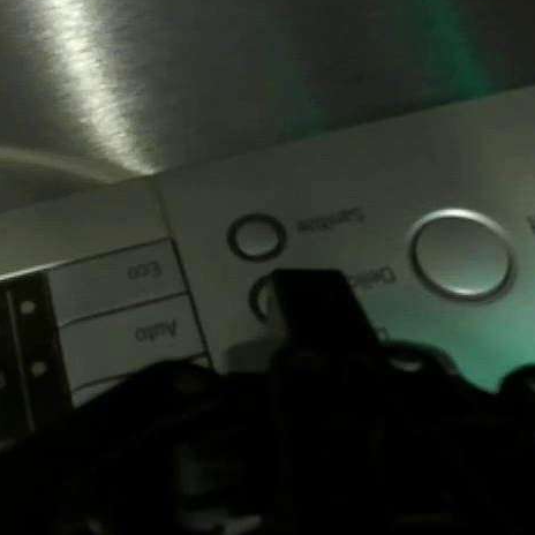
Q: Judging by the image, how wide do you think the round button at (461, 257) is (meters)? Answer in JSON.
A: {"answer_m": 0.022}
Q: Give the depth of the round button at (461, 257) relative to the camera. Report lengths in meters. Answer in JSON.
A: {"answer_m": 0.184}
